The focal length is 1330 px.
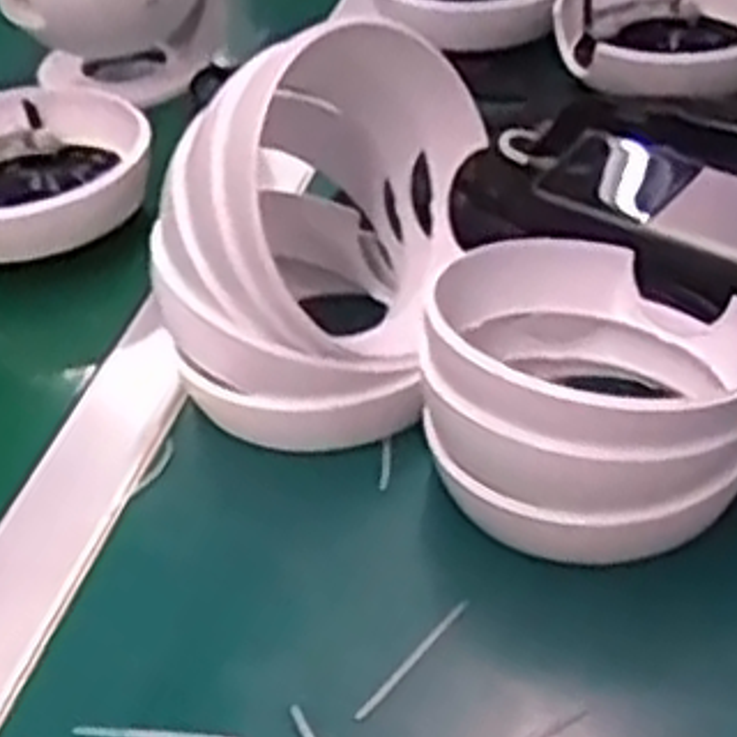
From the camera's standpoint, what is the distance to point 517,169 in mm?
584

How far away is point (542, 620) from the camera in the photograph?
1.380 ft

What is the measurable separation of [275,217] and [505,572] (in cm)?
20.2

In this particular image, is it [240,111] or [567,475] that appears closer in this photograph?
[567,475]

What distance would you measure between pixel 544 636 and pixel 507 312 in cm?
13.5

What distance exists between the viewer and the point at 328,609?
1.403ft

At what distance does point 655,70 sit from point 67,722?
1.354 ft

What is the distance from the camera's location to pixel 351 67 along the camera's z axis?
1.686ft

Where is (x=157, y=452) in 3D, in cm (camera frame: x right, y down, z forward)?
(-7.9, 3.2, 51.2)

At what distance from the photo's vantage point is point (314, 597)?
17.27 inches

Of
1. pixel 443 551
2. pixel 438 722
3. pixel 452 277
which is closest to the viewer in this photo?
pixel 438 722

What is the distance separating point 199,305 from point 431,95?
0.120 meters

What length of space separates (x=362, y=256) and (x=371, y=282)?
1.1cm

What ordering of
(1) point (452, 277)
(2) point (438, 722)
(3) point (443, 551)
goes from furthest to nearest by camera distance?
1. (1) point (452, 277)
2. (3) point (443, 551)
3. (2) point (438, 722)

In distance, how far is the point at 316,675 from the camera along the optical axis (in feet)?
1.333

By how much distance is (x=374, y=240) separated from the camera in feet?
1.854

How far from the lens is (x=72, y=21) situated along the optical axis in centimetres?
70.7

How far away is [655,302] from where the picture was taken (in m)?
0.498

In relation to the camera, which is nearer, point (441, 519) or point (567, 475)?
point (567, 475)

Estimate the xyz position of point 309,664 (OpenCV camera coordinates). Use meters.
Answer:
(-0.019, 0.092, 0.410)

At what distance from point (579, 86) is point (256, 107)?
0.282m

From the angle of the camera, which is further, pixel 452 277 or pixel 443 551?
pixel 452 277

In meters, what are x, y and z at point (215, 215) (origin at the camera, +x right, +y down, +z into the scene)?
(-0.051, -0.050, 0.461)
